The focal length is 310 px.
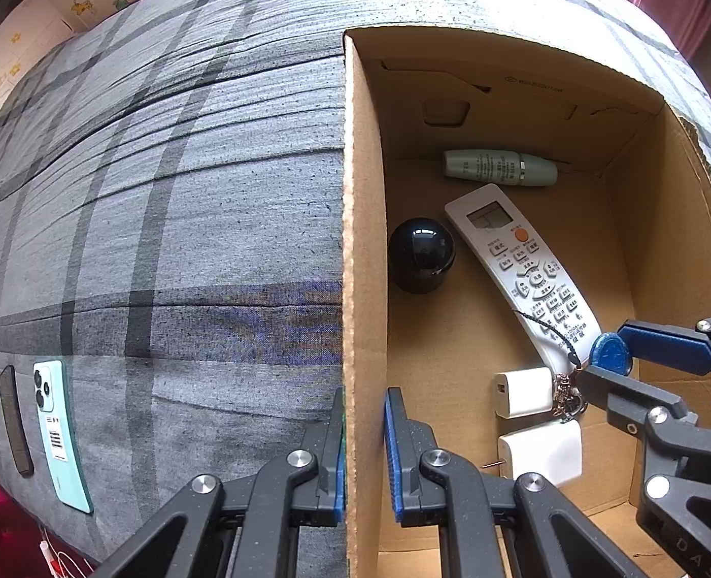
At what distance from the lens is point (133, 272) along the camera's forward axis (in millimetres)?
219

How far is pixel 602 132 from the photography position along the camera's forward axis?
0.513 ft

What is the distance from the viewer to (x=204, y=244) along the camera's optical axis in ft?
0.722

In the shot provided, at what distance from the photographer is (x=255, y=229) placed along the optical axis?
21.8 centimetres

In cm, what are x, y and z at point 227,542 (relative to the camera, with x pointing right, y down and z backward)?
(-3.4, 6.5, -5.6)

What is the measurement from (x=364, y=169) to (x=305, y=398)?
13.9 centimetres

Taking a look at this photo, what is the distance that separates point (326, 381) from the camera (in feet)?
0.611

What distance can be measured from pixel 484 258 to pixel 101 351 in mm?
312

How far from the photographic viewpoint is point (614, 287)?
18.2 cm

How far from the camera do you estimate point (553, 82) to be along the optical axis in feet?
0.426

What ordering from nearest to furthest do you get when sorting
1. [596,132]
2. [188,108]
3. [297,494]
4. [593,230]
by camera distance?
[297,494]
[596,132]
[593,230]
[188,108]

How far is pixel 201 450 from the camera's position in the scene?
0.590 feet

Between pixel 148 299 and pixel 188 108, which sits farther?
pixel 188 108

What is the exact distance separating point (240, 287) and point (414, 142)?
0.160m

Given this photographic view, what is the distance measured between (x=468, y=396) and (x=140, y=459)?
25.6 centimetres

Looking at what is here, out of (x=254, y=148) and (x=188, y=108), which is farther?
(x=188, y=108)

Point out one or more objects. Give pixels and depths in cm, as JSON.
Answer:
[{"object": "white remote", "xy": [523, 271], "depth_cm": 17.1}, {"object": "cardboard box", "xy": [361, 220], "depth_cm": 9.9}, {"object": "blue key fob", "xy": [610, 355], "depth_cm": 10.4}]

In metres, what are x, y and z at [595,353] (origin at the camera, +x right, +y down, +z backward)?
(0.106, 0.026, -0.105)
